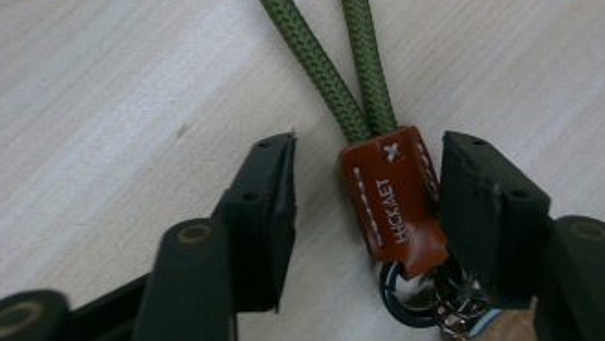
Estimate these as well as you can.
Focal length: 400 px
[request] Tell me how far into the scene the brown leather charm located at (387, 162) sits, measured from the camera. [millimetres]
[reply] 102 millimetres
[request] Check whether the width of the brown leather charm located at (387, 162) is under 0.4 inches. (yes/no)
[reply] no
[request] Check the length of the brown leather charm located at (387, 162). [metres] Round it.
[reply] 0.04 metres
